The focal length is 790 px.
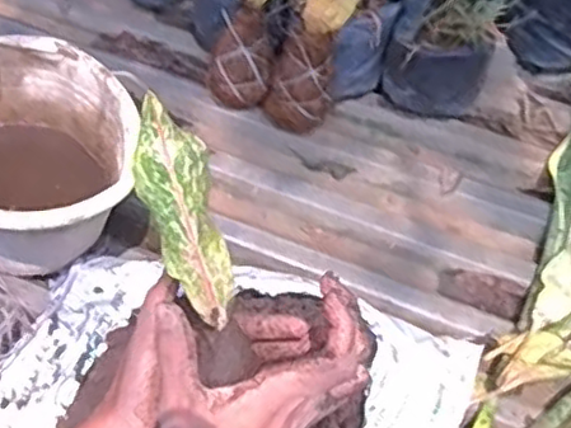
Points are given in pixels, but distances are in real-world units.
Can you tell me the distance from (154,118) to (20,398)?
42.2cm

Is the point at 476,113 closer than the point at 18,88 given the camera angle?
No

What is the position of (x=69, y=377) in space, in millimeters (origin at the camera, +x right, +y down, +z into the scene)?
(-202, 153, 717)

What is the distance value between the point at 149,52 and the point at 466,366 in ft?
1.806

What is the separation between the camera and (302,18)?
2.956ft

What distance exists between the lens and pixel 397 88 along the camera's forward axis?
981mm

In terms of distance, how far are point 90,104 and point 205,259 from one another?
394 mm

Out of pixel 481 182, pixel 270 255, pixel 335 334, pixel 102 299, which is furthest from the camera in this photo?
pixel 481 182

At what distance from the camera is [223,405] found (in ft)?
1.495

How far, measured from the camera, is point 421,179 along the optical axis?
959 mm

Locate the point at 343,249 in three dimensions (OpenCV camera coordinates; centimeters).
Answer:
(6.5, 4.1, 92.4)

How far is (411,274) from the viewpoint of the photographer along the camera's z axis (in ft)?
2.998

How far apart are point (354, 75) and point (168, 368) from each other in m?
0.599

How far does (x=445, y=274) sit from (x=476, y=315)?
0.055 metres

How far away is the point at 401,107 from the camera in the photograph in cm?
100.7

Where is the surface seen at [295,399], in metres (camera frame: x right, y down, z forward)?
(0.005, 0.106, 0.456)

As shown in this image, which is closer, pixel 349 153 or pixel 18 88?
pixel 18 88

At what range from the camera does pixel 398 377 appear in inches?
29.46

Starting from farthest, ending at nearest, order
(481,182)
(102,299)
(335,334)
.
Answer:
1. (481,182)
2. (102,299)
3. (335,334)

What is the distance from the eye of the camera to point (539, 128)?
1.031 metres

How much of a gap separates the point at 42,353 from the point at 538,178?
61.4 cm

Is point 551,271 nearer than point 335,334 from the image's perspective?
No

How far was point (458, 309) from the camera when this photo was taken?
0.885 m
